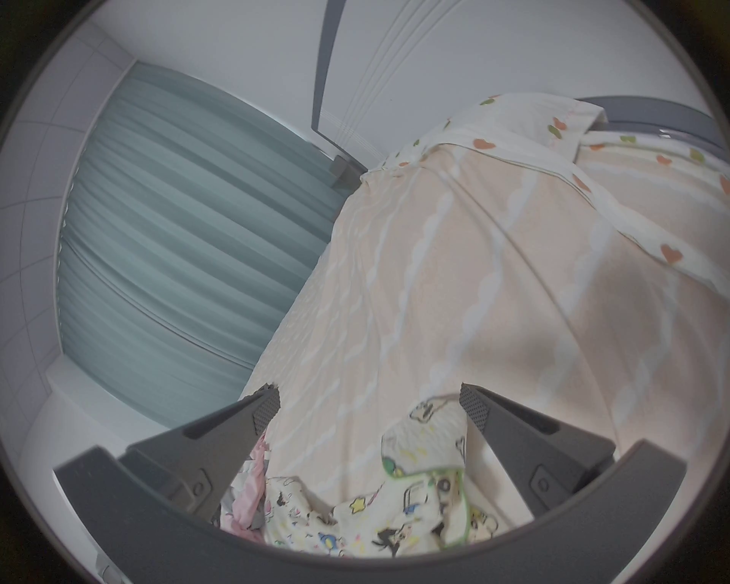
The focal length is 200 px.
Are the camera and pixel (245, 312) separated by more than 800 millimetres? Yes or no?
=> yes
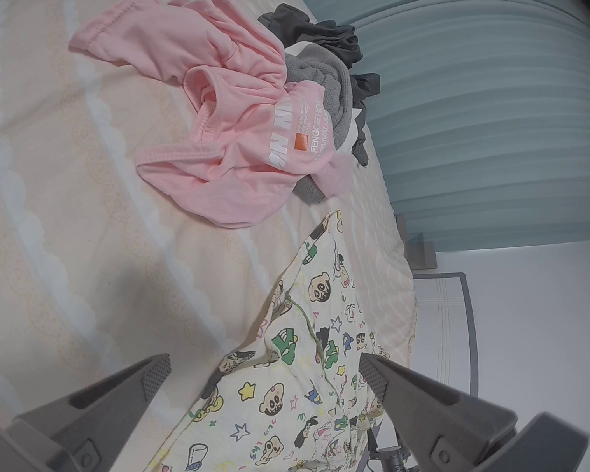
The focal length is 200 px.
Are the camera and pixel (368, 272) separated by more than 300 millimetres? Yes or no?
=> yes
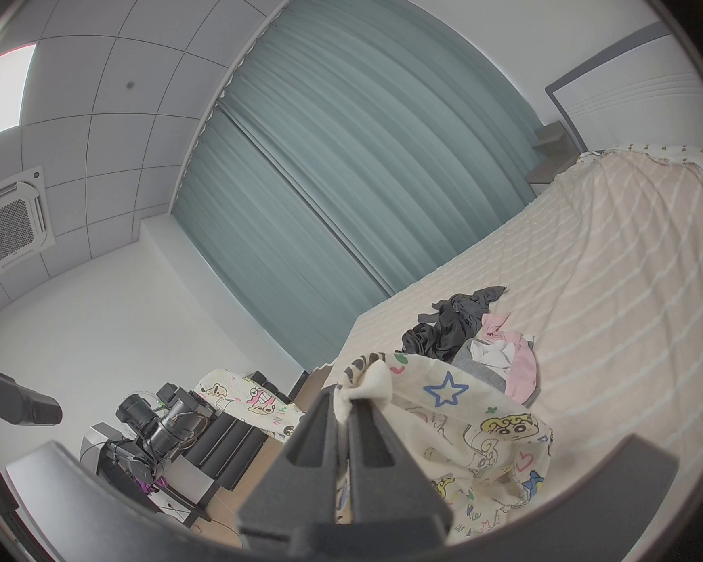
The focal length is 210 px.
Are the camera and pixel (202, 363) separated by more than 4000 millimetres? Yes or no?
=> no
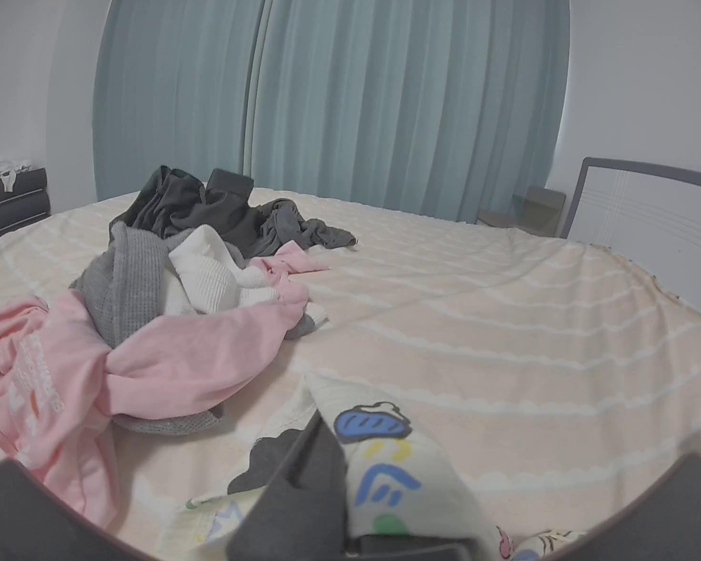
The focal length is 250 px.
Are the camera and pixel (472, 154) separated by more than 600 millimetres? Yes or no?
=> yes
